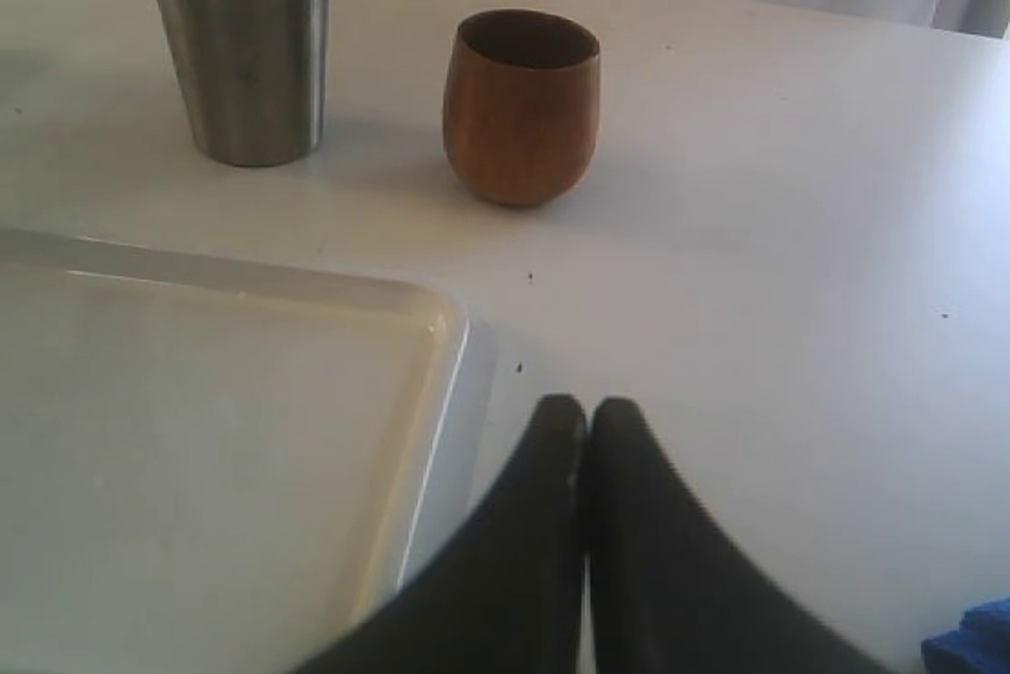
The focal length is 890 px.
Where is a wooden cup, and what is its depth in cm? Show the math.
Position in the image: (522, 88)
Opposite edges: (521, 9), (521, 206)
Apparent size = 206 − 9 = 197 px
True size ≈ 9.5 cm
Depth = focal length × true size ÷ apparent size = 890 × 9.5 ÷ 197 = 42.9 cm
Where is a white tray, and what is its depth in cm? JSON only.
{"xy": [220, 426], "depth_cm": 31.2}
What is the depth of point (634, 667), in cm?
6.3
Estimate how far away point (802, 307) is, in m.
0.40
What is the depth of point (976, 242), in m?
0.46
